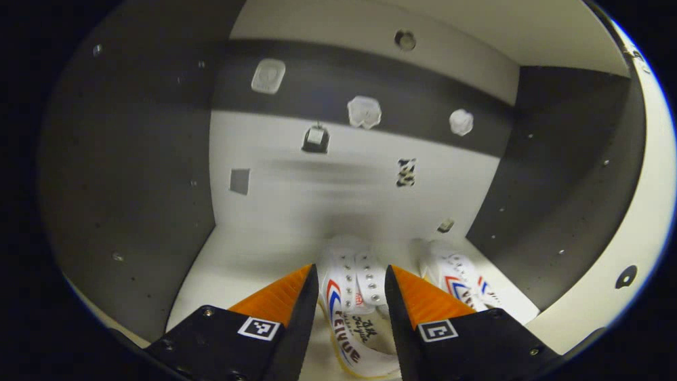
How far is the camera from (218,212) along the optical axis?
30.7cm

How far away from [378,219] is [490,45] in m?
0.412

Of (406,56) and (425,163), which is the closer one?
(406,56)

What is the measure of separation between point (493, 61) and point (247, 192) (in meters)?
0.481

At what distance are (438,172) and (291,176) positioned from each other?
0.231 metres

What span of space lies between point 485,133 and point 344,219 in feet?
0.972

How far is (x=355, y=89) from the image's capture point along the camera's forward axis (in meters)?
0.252

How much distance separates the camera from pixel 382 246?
1.177 ft

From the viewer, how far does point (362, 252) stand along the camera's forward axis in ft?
0.883

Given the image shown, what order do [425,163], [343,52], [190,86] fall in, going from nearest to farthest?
1. [190,86]
2. [343,52]
3. [425,163]

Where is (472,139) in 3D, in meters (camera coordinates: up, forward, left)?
(0.095, 0.302, -0.222)

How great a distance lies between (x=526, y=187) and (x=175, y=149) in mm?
498

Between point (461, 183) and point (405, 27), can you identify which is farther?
point (461, 183)

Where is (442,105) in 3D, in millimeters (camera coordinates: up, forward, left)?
(143, 272, -154)

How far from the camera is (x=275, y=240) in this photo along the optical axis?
12.84 inches

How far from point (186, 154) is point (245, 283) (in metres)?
0.186

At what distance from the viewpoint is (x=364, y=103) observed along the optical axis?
0.262 m

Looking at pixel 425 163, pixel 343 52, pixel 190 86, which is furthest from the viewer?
pixel 425 163

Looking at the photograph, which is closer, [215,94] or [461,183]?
[215,94]

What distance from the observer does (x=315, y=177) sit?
303mm

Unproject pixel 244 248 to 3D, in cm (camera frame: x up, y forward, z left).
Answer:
(-9.9, 29.2, 14.1)

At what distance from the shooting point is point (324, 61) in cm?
23.1

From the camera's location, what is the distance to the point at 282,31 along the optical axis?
0.666 feet
